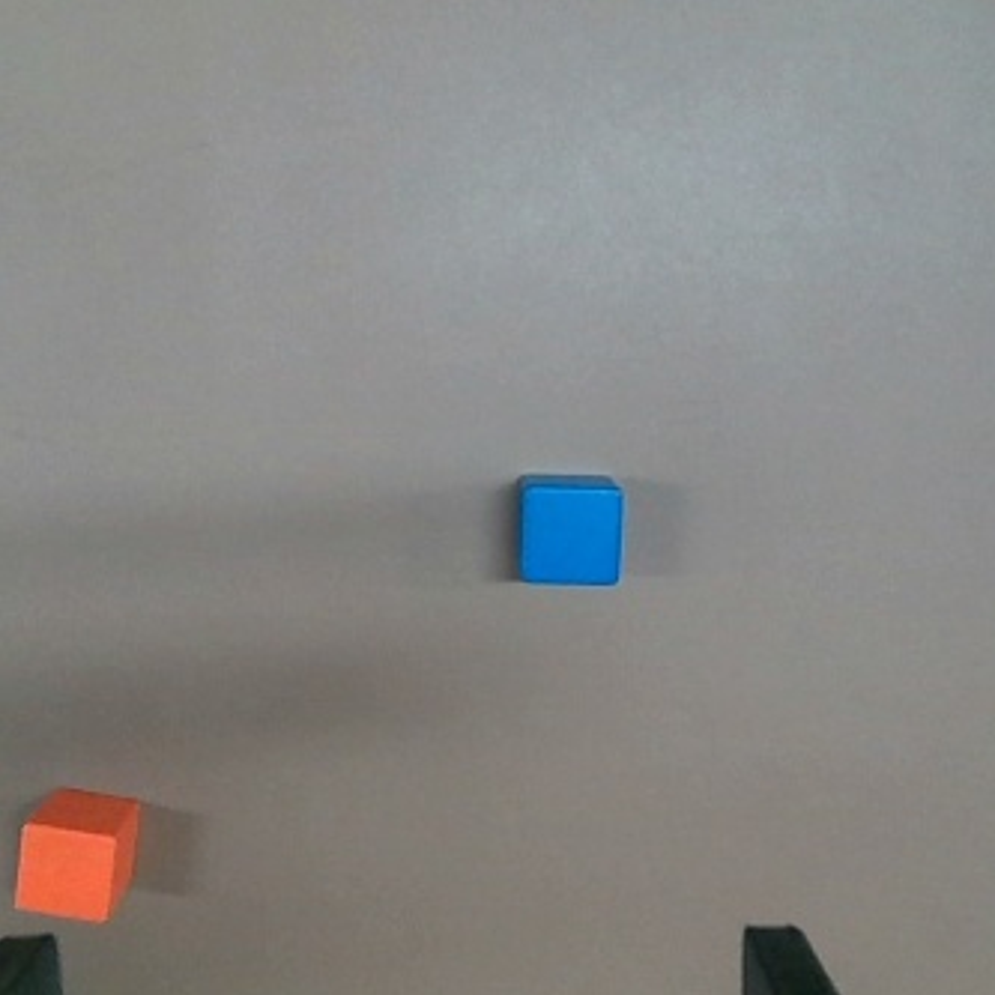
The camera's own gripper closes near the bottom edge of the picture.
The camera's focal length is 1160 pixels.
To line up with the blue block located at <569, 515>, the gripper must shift right.
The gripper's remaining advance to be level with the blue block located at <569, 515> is 0.41 m.
